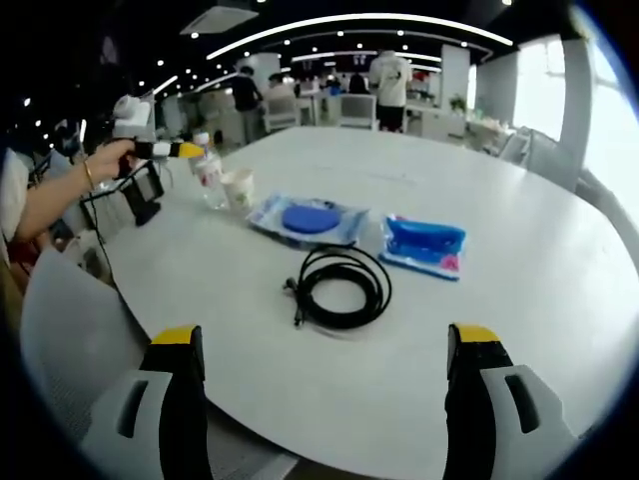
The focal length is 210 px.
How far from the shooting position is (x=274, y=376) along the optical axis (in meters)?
0.180

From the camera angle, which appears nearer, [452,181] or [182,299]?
[182,299]

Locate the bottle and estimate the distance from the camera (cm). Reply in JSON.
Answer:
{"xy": [209, 170], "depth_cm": 40.4}

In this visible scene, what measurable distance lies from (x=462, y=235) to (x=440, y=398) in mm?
223

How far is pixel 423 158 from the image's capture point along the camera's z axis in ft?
2.152

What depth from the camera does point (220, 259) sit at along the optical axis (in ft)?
1.046

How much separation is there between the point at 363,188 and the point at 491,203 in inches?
13.85

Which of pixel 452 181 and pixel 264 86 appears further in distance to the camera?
pixel 264 86

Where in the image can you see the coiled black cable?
[343,284]

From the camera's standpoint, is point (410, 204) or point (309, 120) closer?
point (410, 204)

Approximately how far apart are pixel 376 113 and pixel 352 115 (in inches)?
14.17

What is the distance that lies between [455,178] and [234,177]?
0.599 m

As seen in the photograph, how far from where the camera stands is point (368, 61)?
89.06 inches

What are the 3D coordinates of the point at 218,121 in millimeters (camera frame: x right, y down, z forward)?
(-2384, -2586, 3840)

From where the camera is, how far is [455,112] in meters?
2.482

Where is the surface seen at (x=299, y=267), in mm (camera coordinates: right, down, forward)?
(-35, 45, 301)

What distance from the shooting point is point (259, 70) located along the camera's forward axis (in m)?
2.892

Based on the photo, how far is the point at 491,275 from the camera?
0.840 ft

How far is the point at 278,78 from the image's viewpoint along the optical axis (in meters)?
2.455
